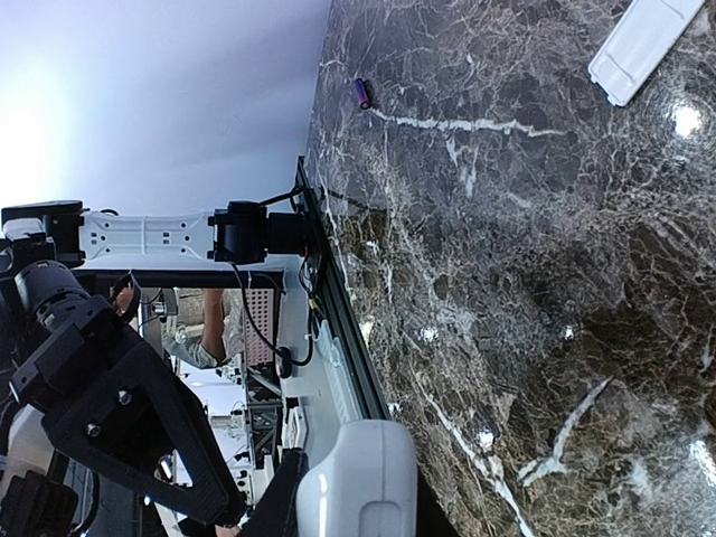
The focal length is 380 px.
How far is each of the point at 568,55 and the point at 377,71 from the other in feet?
0.77

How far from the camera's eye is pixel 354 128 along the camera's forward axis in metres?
0.39

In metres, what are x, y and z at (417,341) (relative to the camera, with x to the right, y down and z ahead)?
(0.048, 0.049, 0.255)

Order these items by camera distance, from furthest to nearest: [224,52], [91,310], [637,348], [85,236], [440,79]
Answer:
1. [224,52]
2. [85,236]
3. [440,79]
4. [91,310]
5. [637,348]

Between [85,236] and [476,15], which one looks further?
[85,236]

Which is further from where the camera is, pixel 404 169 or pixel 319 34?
pixel 319 34

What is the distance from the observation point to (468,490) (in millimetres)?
186

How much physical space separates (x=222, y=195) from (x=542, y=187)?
0.66 meters

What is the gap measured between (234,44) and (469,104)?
0.52m

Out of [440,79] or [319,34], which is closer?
[440,79]

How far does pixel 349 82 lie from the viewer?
412 millimetres

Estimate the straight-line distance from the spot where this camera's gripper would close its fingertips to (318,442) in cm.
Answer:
49.3

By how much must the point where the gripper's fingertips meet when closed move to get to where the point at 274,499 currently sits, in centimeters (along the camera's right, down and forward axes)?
(-1.5, -0.5, -2.6)

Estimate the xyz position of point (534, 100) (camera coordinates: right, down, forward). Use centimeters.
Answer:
(8.3, -7.5, 14.5)

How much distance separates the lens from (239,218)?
0.50 metres

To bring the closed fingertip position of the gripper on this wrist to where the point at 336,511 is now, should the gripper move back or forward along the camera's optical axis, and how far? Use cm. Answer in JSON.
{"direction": "back", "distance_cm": 4.1}

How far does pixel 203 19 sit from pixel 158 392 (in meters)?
0.61

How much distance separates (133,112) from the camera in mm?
572

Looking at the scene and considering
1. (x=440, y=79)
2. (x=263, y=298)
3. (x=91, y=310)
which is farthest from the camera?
(x=263, y=298)

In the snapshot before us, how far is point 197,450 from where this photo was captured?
13.5cm

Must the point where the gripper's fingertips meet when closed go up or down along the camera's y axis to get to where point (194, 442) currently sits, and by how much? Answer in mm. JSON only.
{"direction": "down", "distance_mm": 18}

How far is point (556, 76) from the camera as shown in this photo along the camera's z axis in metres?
0.13

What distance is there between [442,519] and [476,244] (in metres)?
0.15

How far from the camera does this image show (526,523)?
0.14 metres

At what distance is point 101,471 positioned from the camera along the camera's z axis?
0.396 feet

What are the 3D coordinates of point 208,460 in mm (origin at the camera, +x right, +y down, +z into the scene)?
(-56, 77, 134)

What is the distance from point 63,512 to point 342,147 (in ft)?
1.40
